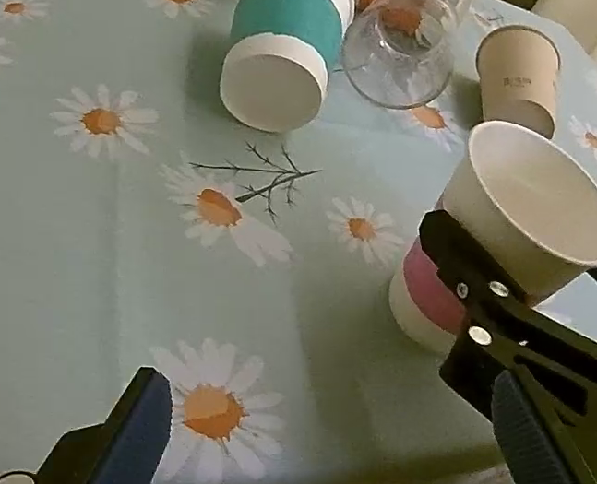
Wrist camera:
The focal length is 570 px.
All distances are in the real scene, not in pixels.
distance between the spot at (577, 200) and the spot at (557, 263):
5.3cm
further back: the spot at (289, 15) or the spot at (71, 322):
the spot at (289, 15)
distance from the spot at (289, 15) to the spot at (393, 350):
17.7cm
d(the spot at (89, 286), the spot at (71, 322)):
1.8cm
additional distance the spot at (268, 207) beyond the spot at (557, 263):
8.9cm
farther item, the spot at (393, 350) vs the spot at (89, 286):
the spot at (393, 350)
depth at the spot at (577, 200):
22.5cm
